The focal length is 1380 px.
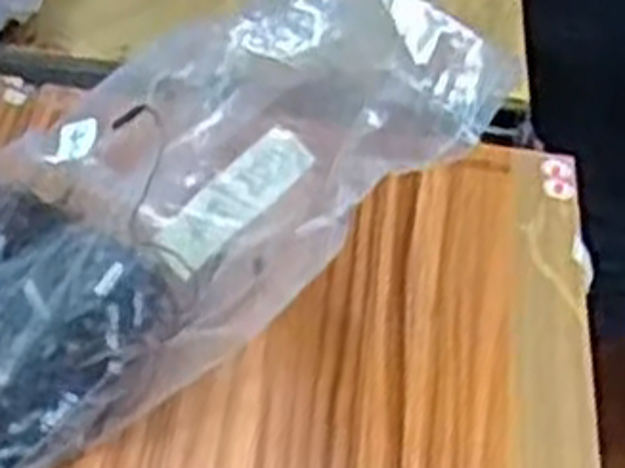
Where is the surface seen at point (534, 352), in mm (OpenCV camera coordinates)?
(96, 51, 625)

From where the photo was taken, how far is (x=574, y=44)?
1186mm

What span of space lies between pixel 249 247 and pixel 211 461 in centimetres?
9.3

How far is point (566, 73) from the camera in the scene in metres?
1.204

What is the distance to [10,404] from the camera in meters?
0.535

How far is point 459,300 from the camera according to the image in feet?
2.087

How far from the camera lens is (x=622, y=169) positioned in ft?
4.285

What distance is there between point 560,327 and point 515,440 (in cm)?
6.8

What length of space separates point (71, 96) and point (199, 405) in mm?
243

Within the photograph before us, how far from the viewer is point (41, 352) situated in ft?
1.787

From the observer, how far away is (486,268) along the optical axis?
655 millimetres

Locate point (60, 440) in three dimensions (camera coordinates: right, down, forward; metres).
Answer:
(-0.097, 0.080, 0.526)

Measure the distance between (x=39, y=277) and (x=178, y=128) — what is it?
85 millimetres

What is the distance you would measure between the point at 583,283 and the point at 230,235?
186mm

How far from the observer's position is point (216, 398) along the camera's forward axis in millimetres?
568

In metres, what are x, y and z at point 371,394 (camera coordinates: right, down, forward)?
(0.024, 0.067, 0.589)

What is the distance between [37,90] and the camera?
2.396 ft
